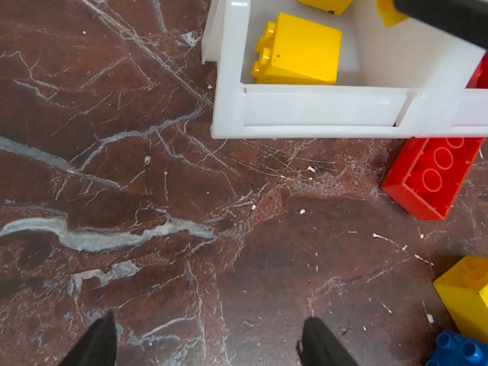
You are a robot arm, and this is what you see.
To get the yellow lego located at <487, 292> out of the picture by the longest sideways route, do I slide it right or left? left
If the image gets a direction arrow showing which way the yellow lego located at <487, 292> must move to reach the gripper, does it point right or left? left
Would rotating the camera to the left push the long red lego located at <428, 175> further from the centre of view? yes
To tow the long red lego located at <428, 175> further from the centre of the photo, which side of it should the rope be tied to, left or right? right
